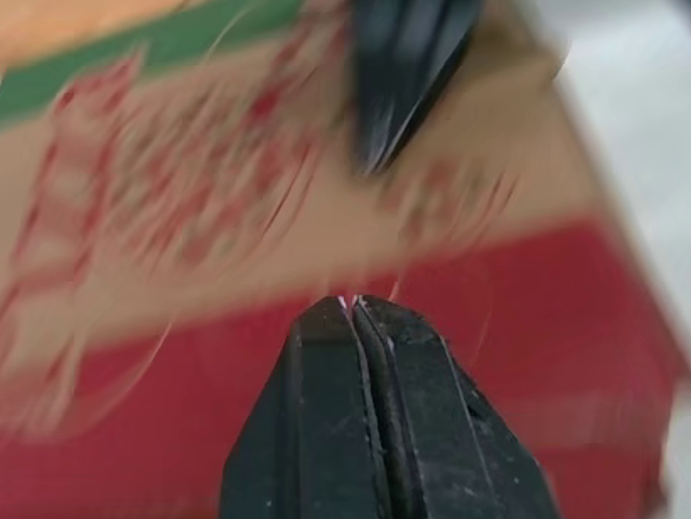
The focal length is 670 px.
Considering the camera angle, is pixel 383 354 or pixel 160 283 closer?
pixel 383 354

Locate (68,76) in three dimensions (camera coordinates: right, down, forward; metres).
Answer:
(-0.121, -0.080, 0.281)

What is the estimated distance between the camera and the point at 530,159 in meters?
0.162

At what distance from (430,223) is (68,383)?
108mm

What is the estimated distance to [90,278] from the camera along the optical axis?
0.666 feet

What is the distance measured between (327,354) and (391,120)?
0.101 metres

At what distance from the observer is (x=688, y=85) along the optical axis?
0.301 metres

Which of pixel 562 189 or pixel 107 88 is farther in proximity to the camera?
pixel 107 88

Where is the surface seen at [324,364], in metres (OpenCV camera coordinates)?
(-0.002, 0.012, 0.074)

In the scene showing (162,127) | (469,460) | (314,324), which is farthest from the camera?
(162,127)

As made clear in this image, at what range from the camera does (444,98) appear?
18.1 centimetres

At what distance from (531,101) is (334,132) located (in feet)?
0.182

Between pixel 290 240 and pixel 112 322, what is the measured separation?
5.8cm

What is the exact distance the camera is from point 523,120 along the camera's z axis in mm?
168

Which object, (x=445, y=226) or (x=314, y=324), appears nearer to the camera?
(x=314, y=324)

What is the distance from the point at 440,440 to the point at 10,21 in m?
0.442

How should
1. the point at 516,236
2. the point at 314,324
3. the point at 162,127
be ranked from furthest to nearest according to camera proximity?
1. the point at 162,127
2. the point at 516,236
3. the point at 314,324

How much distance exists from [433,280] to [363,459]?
0.305ft

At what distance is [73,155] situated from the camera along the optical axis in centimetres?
24.5

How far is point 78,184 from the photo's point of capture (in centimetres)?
23.5

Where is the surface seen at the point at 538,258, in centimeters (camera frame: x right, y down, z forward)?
(4.2, 0.0, 14.8)

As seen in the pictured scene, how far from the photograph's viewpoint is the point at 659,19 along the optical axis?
329 mm

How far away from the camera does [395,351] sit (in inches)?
2.96
